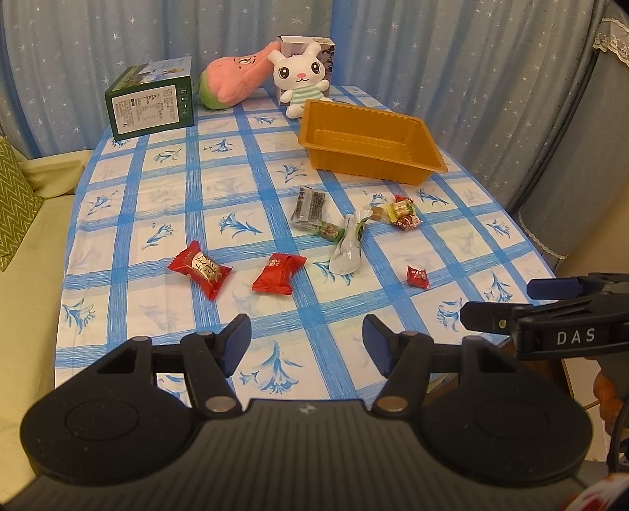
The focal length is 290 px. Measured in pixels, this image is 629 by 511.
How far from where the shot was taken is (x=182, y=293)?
1.102 feet

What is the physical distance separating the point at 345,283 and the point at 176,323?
0.215m

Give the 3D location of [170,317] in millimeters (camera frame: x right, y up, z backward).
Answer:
(-160, -81, -312)

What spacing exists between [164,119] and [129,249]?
0.363 metres

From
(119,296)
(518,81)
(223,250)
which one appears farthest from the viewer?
(518,81)

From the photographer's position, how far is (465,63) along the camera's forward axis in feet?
2.711

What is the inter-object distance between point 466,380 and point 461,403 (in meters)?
0.010

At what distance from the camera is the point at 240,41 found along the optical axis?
0.770 meters

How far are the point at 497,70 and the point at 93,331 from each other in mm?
1407

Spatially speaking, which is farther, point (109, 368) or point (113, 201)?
point (113, 201)

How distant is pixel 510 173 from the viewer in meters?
1.157

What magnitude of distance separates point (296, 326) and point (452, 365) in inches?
10.09

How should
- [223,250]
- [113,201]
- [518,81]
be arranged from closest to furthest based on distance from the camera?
[223,250] < [113,201] < [518,81]

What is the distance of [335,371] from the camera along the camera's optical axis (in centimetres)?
29.5

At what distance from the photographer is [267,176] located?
503 mm

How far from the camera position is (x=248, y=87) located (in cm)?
65.1

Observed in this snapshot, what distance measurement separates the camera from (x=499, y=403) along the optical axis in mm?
52

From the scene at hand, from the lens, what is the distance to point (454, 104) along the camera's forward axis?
3.176 feet

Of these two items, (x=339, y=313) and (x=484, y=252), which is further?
(x=484, y=252)

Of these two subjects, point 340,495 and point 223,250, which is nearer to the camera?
point 340,495

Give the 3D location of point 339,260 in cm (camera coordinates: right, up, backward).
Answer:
(4.3, -1.6, -39.0)

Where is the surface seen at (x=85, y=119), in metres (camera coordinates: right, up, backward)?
(-0.897, 0.523, -0.849)

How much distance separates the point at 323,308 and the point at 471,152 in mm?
1224
